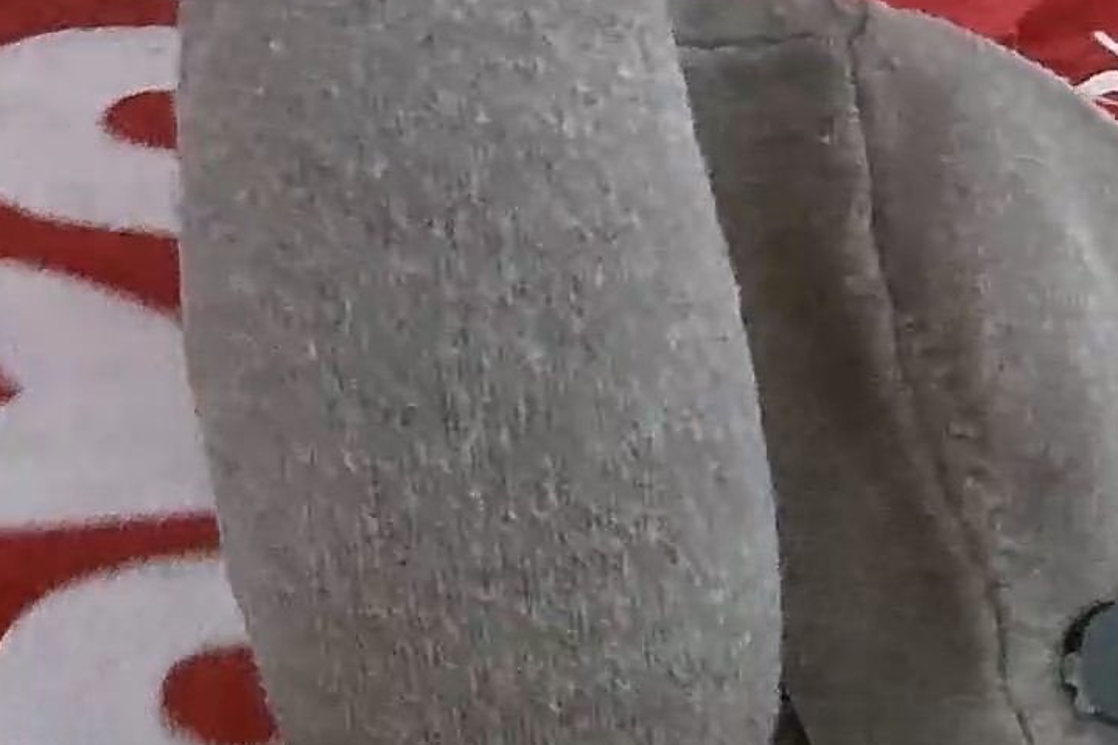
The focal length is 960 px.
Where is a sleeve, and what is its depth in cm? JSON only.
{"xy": [468, 358], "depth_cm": 8.3}
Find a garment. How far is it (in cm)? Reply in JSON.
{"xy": [572, 400], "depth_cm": 8.5}
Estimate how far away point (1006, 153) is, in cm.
16.3
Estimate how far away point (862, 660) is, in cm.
14.5
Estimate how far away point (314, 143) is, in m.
0.08
